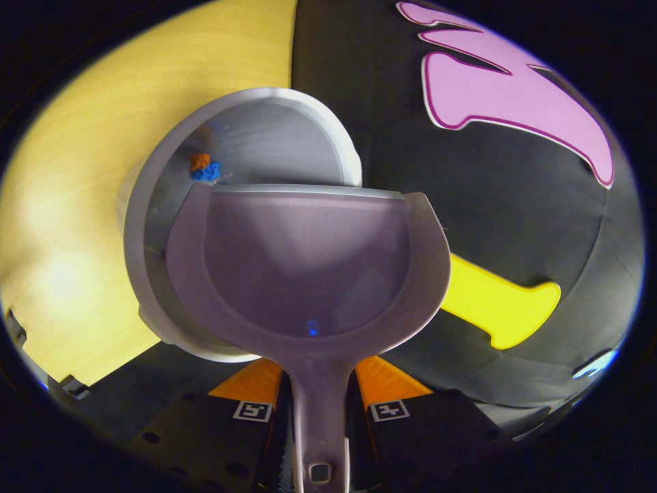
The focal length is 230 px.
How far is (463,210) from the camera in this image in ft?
0.912

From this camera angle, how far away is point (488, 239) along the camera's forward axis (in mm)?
262

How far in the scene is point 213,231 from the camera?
154 mm

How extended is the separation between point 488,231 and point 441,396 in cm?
28.9

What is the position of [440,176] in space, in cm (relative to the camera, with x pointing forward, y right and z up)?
(28.3, 16.9, 12.0)

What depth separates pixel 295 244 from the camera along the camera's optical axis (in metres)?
0.164

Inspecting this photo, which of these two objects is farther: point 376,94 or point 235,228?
point 376,94

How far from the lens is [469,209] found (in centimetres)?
27.0

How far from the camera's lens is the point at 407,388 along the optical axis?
78mm

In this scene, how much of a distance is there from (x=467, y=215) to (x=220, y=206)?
1.036 ft

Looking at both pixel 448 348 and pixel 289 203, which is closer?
pixel 289 203

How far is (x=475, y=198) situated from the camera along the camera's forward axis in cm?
25.7

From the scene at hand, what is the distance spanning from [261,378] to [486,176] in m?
0.347

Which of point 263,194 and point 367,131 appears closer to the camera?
point 263,194

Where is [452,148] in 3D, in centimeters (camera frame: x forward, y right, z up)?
(25.0, 18.1, 16.1)

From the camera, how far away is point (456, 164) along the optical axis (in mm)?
257

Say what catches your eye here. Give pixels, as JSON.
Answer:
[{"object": "crumpled orange scrap", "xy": [198, 161]}, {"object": "pale lilac plastic dustpan", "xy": [307, 267]}]

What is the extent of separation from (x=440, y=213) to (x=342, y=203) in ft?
0.696
